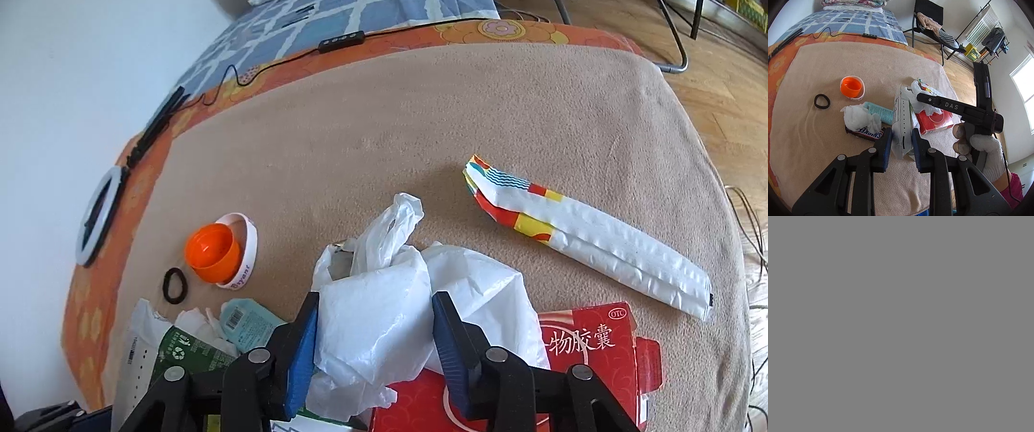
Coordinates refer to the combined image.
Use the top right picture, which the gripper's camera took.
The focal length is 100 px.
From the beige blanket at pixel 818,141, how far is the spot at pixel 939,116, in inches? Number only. 11.8
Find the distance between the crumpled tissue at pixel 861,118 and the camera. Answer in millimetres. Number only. 168
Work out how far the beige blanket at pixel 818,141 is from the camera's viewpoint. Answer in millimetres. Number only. 137
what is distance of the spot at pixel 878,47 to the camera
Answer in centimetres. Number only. 32.7
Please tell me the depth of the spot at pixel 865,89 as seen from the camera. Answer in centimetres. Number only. 23.7
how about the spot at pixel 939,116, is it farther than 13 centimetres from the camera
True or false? true
